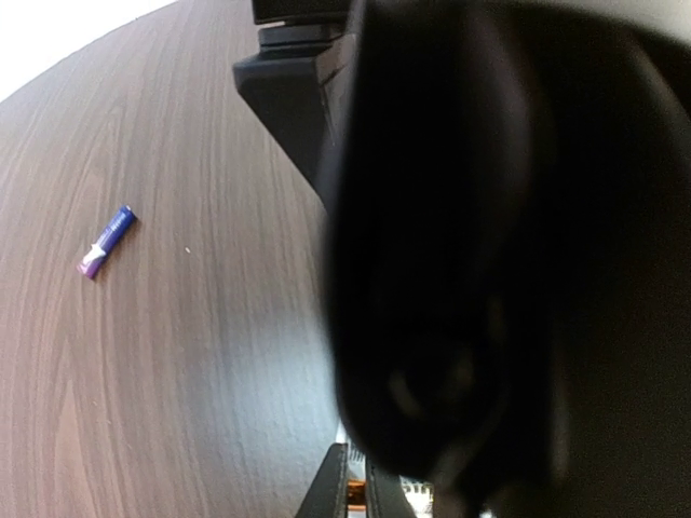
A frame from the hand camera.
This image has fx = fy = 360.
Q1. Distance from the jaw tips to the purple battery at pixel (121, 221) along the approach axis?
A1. 96 millimetres

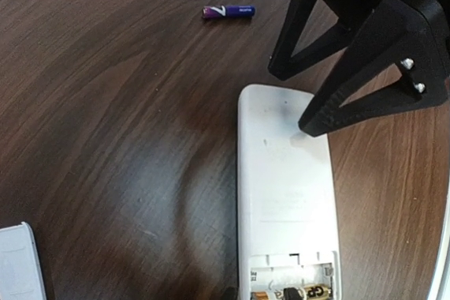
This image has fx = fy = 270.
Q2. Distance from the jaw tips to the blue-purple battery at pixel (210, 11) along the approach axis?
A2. 151 millimetres

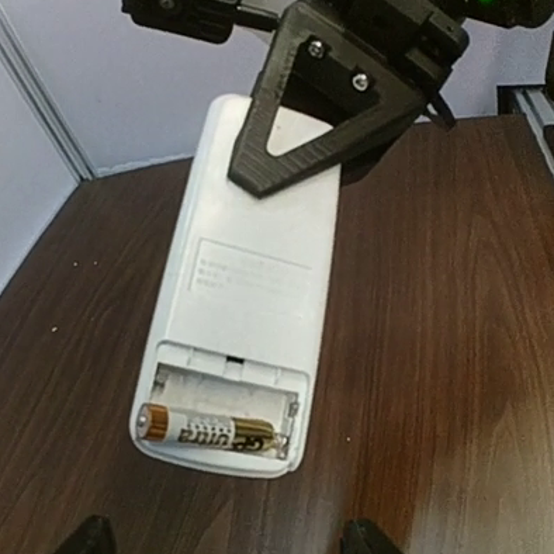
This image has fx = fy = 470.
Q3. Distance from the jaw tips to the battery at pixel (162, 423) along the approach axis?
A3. 40 millimetres

